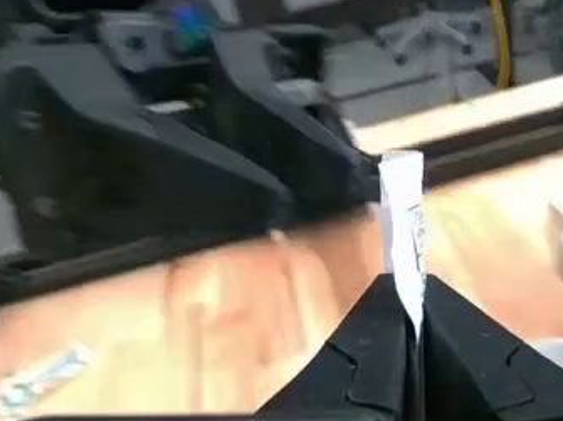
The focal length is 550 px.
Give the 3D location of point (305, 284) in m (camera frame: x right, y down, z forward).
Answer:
(0.024, 0.070, 0.521)

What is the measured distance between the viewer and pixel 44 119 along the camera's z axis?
152mm

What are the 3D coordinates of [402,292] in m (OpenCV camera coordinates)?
(0.020, 0.014, 0.089)

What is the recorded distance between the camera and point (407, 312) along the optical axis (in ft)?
0.277

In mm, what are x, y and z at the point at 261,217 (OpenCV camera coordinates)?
(-4, 2, 137)

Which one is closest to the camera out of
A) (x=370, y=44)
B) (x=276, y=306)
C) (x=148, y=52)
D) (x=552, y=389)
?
(x=552, y=389)

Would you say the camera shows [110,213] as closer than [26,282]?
Yes

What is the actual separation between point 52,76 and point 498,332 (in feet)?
0.421

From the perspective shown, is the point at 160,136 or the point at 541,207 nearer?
the point at 160,136

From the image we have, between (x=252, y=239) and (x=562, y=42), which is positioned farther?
(x=562, y=42)

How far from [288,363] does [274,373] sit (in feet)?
0.043

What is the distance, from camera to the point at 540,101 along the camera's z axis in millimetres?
674

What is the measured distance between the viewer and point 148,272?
23.80 inches

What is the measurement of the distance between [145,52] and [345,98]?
2.816 m

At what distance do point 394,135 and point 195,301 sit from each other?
0.337 metres

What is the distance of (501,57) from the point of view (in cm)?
238.6

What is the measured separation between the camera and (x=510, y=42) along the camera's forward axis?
2378 millimetres

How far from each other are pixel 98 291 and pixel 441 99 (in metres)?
2.341

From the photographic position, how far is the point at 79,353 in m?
0.527

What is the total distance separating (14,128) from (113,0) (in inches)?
2.81

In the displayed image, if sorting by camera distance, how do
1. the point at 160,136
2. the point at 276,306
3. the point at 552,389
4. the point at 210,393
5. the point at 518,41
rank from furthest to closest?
the point at 518,41 → the point at 276,306 → the point at 210,393 → the point at 160,136 → the point at 552,389

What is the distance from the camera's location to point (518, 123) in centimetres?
63.3

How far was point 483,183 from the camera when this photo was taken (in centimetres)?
57.6
